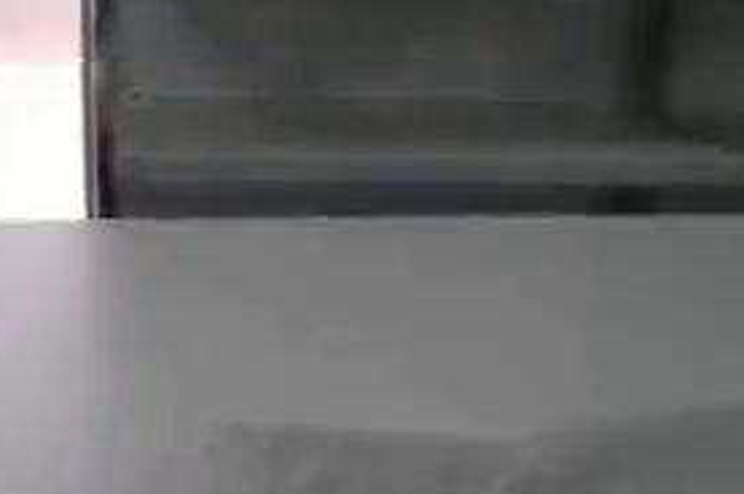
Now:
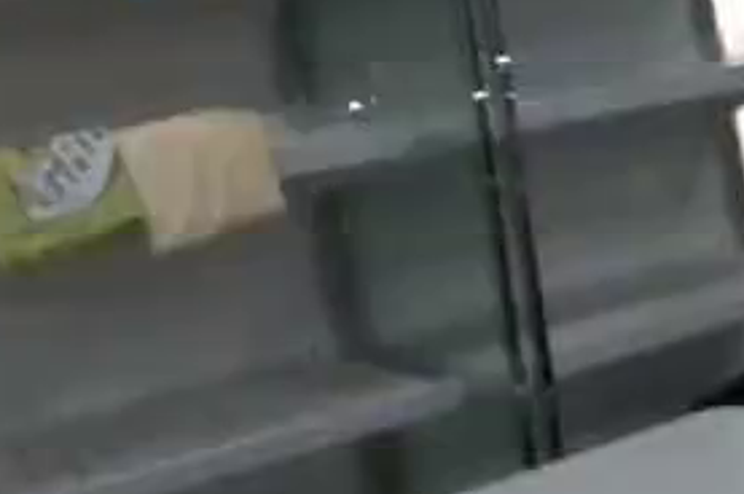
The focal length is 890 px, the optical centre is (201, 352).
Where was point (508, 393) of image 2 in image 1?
out of view
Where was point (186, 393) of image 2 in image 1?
[461, 109]
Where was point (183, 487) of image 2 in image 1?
[468, 183]
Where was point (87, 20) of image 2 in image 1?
out of view
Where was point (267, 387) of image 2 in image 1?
[546, 123]
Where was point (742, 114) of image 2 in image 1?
out of view
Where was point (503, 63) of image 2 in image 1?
out of view
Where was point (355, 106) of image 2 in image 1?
out of view
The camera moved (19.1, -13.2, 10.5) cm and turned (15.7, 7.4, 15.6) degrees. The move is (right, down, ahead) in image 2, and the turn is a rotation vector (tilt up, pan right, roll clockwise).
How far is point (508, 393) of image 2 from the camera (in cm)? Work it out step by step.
Match in image 1: out of view, so can't triangulate
Estimated depth ≈ 119.2 cm
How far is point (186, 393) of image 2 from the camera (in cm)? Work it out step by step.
Match in image 1: (461, 109)
Lens distortion: small
With the camera's turn undone = (461, 109) rotated by (-15.7, -7.4, -15.6) degrees = (295, 318)
Parallax in x = 295 - 186 = 109 px
Pixels from centre = 295 - 201 = 94 px
Depth = (focal length * move right - pixels from centre * move ahead) / parallax = (890 * 19.1 - 94 * 10.5) / 109 = (16999 - 987) / 109 = 16012 / 109 = 146.9 cm
